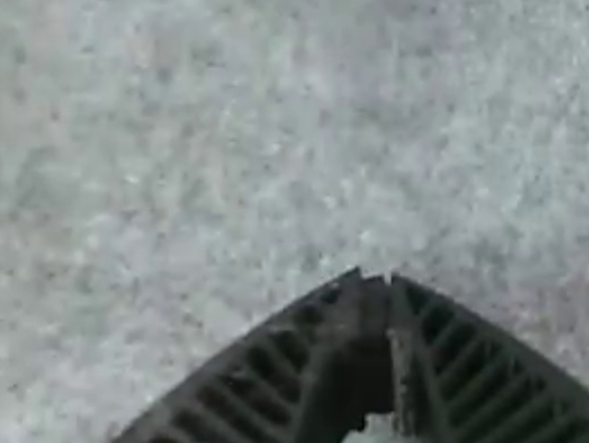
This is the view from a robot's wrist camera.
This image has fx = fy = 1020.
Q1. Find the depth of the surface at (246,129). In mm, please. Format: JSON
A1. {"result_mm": 137}

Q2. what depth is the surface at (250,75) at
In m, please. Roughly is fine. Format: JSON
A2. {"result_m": 0.14}

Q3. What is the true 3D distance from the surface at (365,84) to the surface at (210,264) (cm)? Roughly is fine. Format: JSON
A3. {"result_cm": 3}

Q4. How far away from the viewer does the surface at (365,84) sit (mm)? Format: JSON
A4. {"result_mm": 136}

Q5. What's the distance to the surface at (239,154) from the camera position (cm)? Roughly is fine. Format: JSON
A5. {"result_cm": 14}

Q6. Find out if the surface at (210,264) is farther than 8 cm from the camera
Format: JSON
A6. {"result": true}

